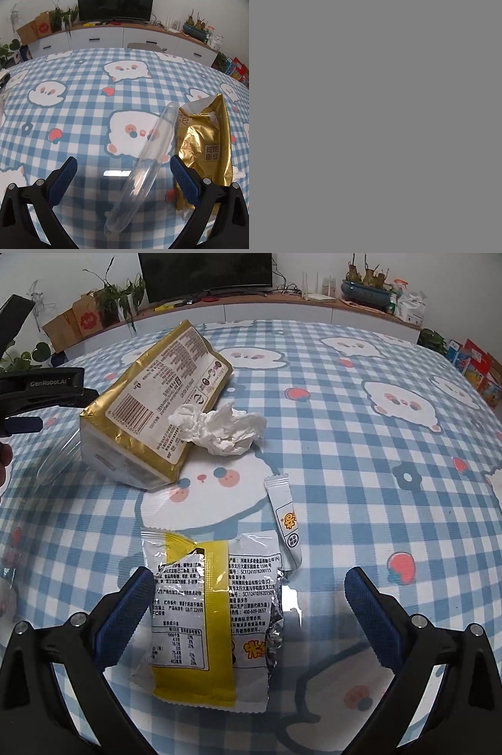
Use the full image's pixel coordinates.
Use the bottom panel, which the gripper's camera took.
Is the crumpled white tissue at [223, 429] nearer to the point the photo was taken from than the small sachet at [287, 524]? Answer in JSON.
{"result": false}

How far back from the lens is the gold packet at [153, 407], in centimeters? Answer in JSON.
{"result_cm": 15.2}

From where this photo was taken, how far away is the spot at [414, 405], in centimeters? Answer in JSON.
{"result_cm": 21.7}

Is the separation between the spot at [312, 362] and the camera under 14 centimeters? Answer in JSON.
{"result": false}

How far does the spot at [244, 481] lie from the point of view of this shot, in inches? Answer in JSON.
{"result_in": 6.6}

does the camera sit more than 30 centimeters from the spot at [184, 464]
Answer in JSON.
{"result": false}

